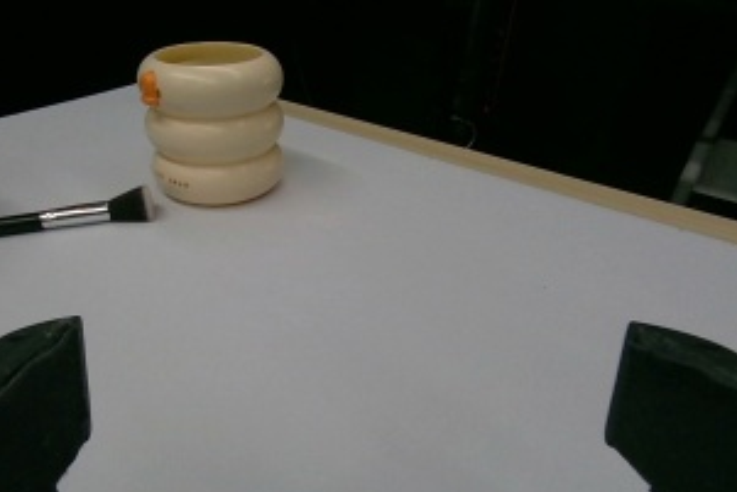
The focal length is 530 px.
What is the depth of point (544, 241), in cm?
36.6
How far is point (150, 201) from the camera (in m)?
0.39
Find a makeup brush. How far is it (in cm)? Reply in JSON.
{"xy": [130, 206], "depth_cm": 37.7}
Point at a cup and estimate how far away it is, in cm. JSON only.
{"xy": [211, 79], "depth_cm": 34.6}
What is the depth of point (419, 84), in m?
1.56
